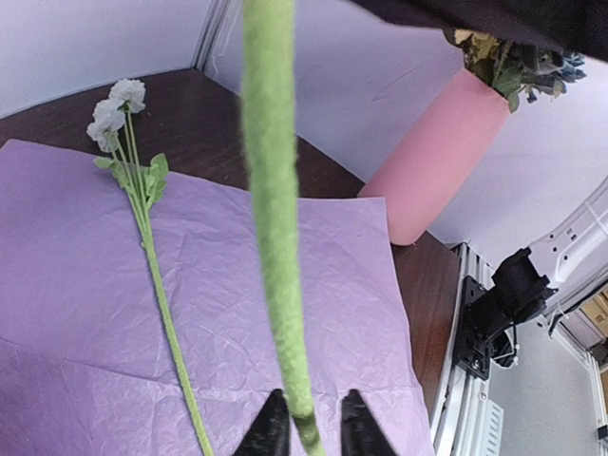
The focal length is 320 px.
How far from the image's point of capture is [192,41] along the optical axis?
0.592 metres

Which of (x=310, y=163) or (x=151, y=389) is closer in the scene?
(x=151, y=389)

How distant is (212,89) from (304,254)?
42.5 centimetres

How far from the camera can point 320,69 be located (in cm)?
57.3

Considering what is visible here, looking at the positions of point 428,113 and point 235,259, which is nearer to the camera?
point 235,259

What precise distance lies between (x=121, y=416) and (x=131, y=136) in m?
0.343

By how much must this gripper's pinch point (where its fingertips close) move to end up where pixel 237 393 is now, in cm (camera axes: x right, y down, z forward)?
(-6.4, 7.9, 15.1)

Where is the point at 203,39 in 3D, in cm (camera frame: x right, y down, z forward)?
(-24.9, -45.5, 61.0)

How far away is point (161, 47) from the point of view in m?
0.528

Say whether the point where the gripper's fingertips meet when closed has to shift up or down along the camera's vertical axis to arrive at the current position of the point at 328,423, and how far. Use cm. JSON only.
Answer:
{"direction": "down", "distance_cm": 11.6}

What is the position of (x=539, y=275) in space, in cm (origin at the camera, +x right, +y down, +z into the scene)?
(29.2, 4.8, 33.8)

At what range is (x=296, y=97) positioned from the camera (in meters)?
0.616

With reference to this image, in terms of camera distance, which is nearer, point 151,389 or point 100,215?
point 151,389

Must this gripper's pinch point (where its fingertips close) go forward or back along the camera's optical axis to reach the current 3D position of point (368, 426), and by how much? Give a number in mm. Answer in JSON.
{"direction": "back", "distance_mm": 23}

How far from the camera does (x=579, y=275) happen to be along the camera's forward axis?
1.730 ft

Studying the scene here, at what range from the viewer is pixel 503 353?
1.386ft

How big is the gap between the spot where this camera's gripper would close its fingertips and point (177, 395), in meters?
0.186

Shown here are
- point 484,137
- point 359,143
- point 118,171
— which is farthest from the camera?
point 359,143

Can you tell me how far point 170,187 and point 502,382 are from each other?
0.540 m

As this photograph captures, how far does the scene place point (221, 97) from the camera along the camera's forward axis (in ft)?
1.893

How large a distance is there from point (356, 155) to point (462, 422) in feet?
1.669

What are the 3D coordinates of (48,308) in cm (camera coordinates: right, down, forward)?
(-22.9, 6.2, 20.9)

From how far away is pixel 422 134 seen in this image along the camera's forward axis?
0.397m

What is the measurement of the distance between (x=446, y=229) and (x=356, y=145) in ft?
0.816

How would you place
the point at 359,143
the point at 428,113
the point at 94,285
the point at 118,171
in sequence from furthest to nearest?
1. the point at 359,143
2. the point at 428,113
3. the point at 118,171
4. the point at 94,285

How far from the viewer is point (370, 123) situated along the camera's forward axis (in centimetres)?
58.6

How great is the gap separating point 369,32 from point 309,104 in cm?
19.0
